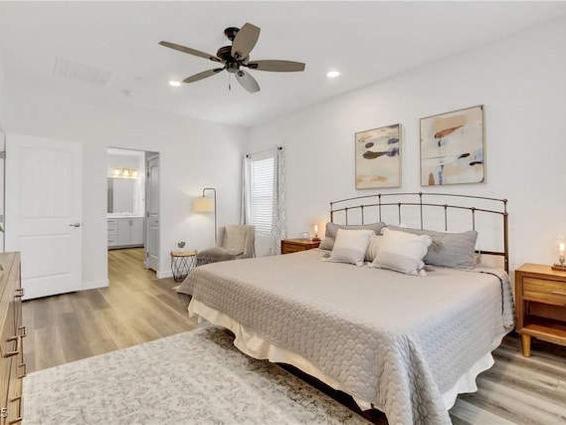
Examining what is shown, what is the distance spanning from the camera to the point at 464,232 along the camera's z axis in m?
3.14

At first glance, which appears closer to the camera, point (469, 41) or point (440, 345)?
point (440, 345)

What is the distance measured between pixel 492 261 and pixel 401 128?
1752mm

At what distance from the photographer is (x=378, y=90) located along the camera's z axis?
4.04m

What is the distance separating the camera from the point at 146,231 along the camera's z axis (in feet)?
20.1

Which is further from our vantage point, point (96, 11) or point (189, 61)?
point (189, 61)

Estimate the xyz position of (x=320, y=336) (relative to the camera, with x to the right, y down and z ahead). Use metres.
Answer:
(0.21, 0.71, 1.78)

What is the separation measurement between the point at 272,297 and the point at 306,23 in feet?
7.75

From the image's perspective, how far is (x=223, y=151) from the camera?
19.7 ft

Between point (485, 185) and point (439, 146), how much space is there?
2.04 ft

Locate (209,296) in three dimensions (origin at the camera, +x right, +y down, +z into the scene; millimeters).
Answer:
(-664, 752, 2752)

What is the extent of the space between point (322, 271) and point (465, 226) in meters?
1.69

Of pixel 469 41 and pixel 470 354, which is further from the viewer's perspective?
pixel 469 41

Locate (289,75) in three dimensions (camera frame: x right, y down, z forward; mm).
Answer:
(81, -1675, 3777)

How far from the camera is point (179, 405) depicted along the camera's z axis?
6.27ft

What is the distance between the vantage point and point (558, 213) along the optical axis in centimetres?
278

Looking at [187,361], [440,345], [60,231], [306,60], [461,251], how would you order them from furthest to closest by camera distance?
[60,231], [306,60], [461,251], [187,361], [440,345]

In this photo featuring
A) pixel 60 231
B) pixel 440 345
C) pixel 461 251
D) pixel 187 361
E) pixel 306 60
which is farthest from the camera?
pixel 60 231

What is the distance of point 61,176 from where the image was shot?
13.6ft

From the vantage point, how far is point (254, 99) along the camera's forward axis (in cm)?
463

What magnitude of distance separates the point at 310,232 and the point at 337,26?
2856 millimetres

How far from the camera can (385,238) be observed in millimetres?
3039

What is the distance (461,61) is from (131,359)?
424cm
